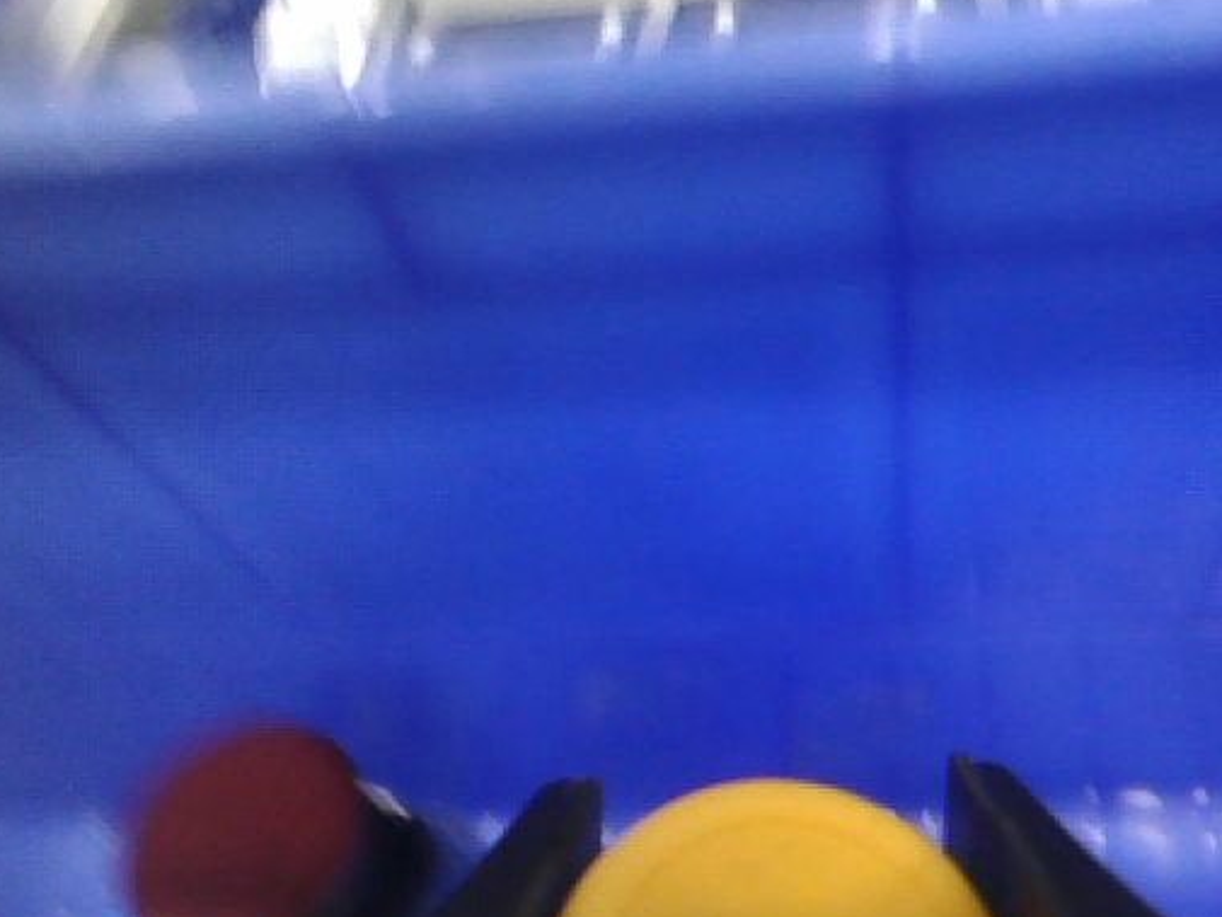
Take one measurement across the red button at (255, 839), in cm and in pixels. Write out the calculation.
True size ~ 3.5 cm
Edge pixels: (134, 839), (361, 839)
Size in pixels = 361 - 134 = 227 px
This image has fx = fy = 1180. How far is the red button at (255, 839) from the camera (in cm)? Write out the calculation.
Depth = focal length * true size / size in pixels = 1180 * 3.5 / 227 = 18.2 cm
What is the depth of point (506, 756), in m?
0.26
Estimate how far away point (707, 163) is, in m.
0.15
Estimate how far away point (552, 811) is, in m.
0.10
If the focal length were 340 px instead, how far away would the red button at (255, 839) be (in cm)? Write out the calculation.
Depth = focal length * true size / size in pixels = 340 * 3.5 / 227 = 5.2 cm
